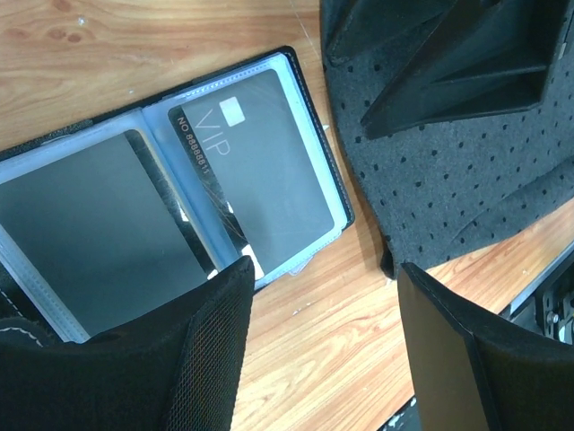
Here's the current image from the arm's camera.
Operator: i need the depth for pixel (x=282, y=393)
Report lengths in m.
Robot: 0.219
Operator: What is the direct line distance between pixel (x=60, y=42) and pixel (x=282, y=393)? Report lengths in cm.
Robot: 19.5
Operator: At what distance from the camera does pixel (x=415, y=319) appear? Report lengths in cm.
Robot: 11.5
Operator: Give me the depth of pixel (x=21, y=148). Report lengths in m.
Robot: 0.141
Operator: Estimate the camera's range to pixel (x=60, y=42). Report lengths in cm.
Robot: 15.1
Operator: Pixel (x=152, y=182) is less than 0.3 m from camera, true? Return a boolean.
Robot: true
